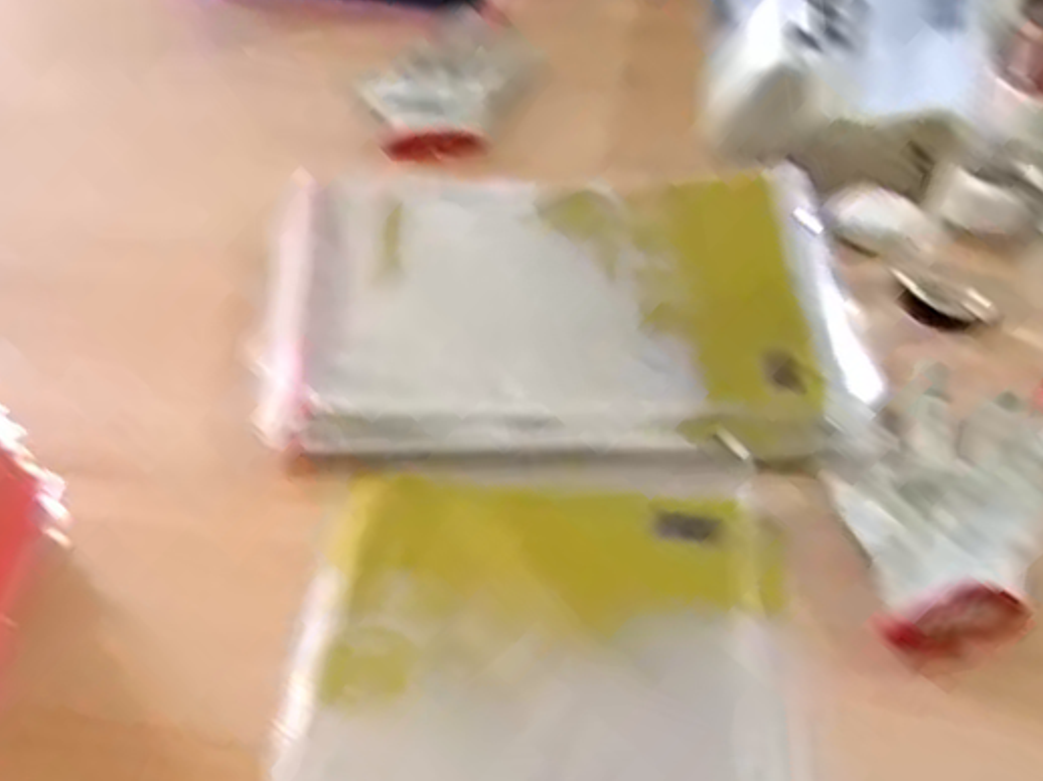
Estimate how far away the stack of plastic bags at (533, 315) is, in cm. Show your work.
Endpoints: (256, 347), (870, 347)
True span ≈ 37.7 cm
Span in pixels = 870 - 256 = 614 px
Focal length ≈ 1230 px
Depth = focal length × true span / span in pixels = 1230 × 37.7 / 614 = 75.5 cm
